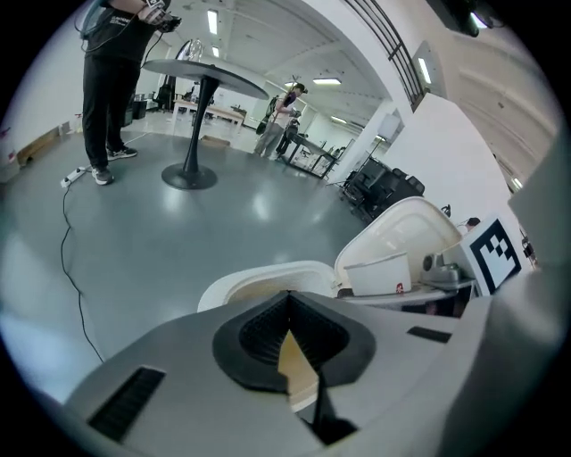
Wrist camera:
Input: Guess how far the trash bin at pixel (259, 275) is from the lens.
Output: roughly 21.0 centimeters
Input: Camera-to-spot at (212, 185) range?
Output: roughly 92.2 centimeters
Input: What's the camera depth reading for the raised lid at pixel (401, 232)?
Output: roughly 18.8 centimeters
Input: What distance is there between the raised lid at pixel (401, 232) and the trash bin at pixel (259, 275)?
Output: roughly 24.9 centimeters
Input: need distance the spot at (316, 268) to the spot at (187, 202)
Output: roughly 83.1 centimeters
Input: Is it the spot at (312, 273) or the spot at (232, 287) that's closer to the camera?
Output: the spot at (232, 287)
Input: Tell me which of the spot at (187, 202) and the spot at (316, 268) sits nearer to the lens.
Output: the spot at (316, 268)
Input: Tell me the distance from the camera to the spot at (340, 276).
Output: roughly 26.8 centimeters
